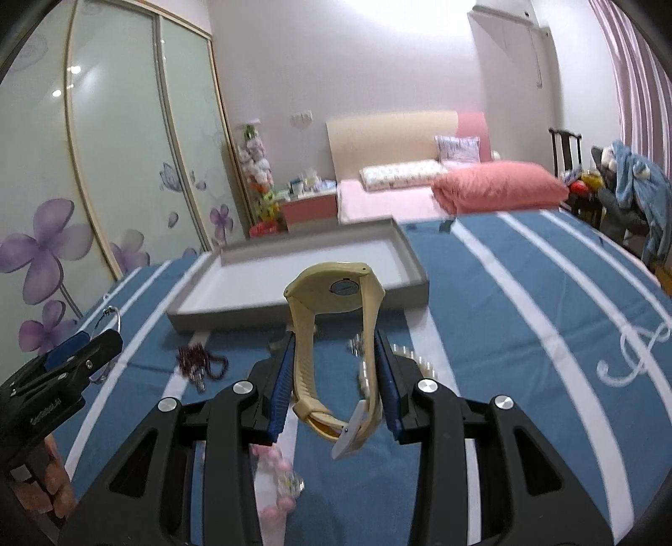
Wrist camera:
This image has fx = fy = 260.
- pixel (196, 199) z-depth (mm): 1488
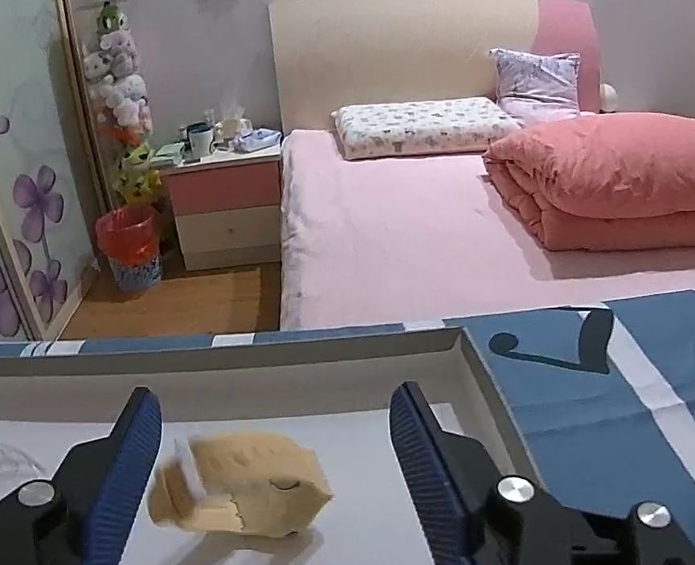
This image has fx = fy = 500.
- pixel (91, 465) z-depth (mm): 79
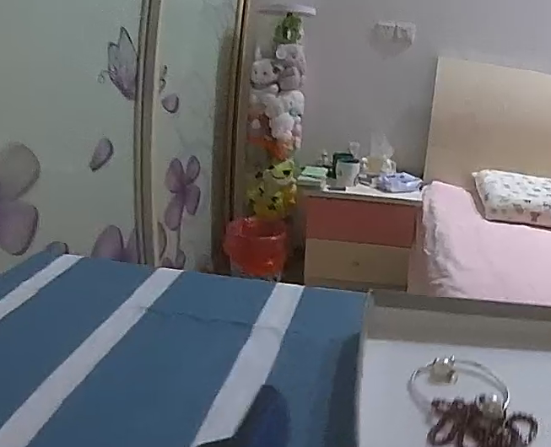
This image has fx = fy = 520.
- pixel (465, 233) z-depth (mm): 1632
